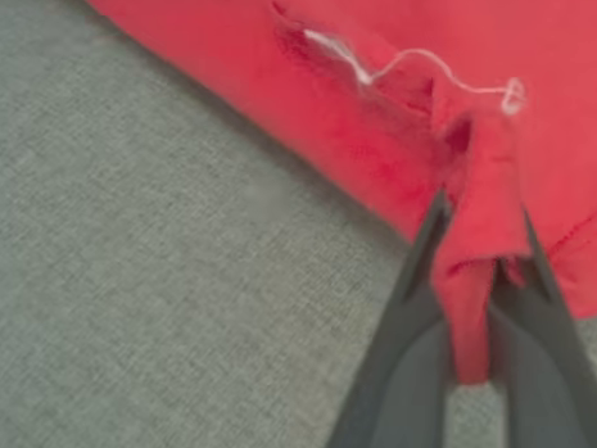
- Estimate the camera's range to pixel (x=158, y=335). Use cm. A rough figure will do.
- Pixel (x=158, y=335) sits about 21 centimeters away.
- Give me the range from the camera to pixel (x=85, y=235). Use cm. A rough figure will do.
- That's 23 centimeters.
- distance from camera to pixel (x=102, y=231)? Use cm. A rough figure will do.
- 23 centimeters from the camera.
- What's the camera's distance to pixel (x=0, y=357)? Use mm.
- Maybe 215 millimeters.
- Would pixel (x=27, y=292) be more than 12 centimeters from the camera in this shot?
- Yes.
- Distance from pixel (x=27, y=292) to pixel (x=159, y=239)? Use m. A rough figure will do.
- Roughly 0.04 meters.
